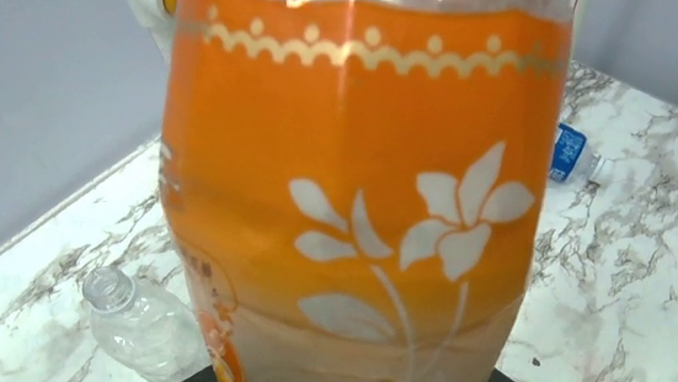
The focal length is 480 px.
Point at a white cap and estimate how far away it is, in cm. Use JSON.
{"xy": [601, 176], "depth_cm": 62.0}
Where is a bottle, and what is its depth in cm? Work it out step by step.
Location: (144, 327)
Edges: (118, 361), (166, 291)
Size in the image = √((166 − 118)² + (361 − 291)²) = 85 px
True size ≈ 6.1 cm
Distance from the camera = focal length × true size ÷ size in the image = 480 × 6.1 ÷ 85 = 34.4 cm
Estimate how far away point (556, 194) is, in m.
0.61
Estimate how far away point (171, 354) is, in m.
0.38
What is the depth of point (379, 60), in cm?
5.6
